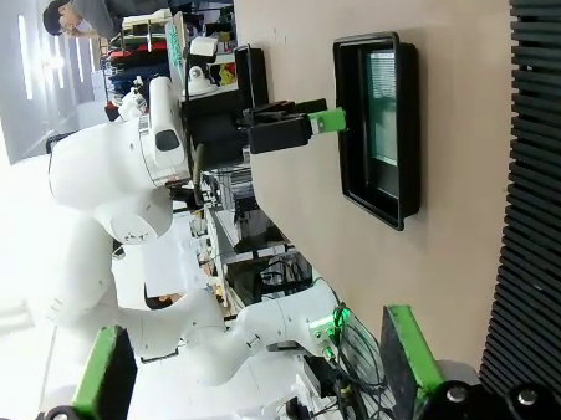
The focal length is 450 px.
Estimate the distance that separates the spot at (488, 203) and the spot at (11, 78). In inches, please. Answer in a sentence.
distance from the spot at (488, 203) to the spot at (11, 78) is roughly 185.8 in
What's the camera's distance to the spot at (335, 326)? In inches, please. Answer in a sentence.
The spot at (335, 326) is at a depth of 42.2 in.
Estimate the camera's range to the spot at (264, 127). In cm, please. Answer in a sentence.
The spot at (264, 127) sits 44.5 cm from the camera.
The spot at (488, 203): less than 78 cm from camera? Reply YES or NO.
YES
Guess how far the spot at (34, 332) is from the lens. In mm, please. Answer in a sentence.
The spot at (34, 332) is at a depth of 3849 mm.
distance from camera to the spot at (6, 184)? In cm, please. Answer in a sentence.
The spot at (6, 184) lies at roughly 361.8 cm from the camera.
